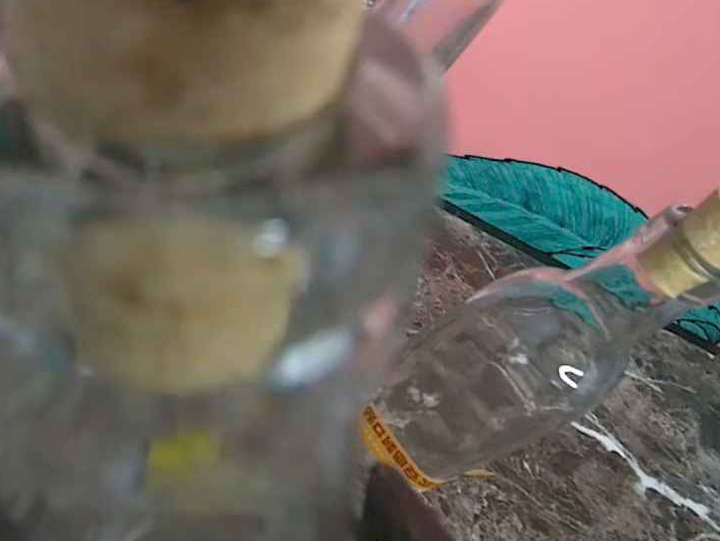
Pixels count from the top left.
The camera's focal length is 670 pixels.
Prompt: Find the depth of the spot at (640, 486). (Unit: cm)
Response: 58.8 cm

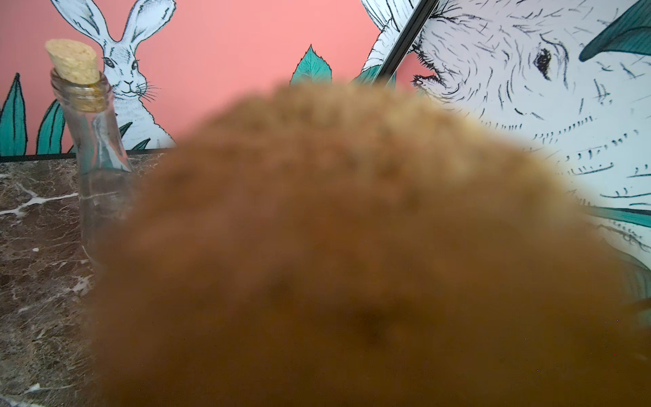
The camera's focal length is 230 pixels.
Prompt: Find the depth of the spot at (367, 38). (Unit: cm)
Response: 63.8 cm

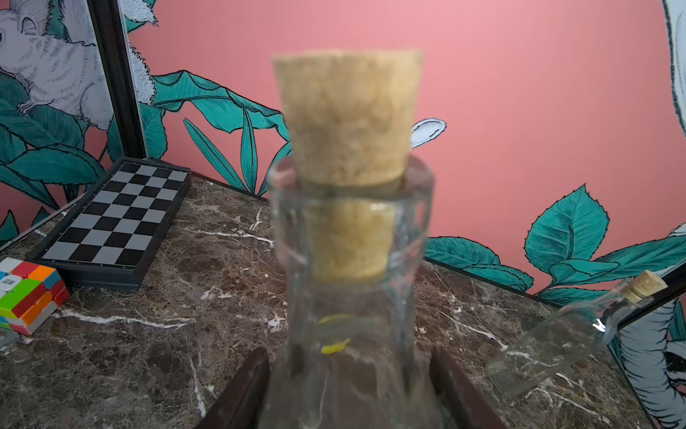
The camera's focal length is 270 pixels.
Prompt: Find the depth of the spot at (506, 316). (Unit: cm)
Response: 57.5 cm

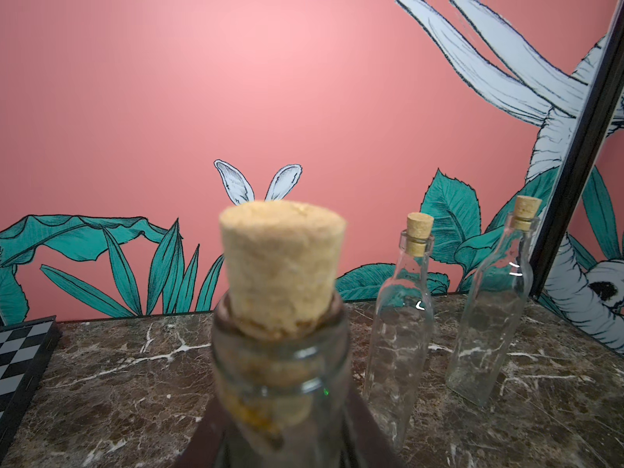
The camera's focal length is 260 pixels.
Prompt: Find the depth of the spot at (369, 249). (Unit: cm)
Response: 60.6 cm

